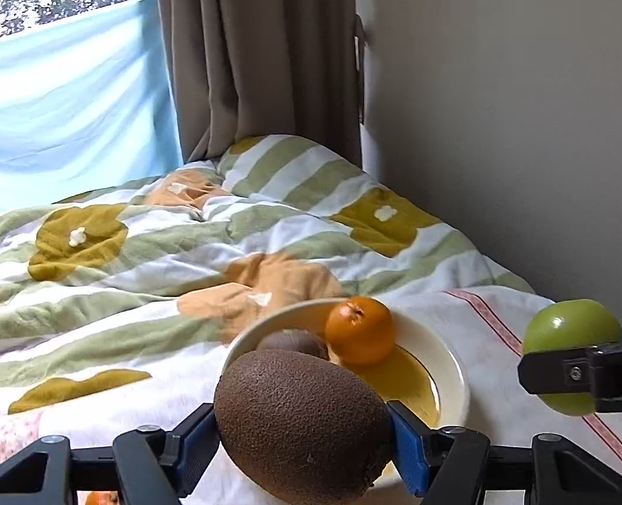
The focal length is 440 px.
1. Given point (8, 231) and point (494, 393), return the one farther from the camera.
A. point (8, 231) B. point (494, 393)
A.
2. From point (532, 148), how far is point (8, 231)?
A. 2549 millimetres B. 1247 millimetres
B.
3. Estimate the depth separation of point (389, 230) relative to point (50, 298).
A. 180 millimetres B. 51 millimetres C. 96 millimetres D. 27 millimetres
A.
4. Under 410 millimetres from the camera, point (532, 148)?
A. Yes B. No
B.
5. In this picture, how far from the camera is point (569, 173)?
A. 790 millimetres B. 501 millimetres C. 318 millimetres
A.
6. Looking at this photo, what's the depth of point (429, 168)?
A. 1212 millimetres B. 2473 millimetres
A.
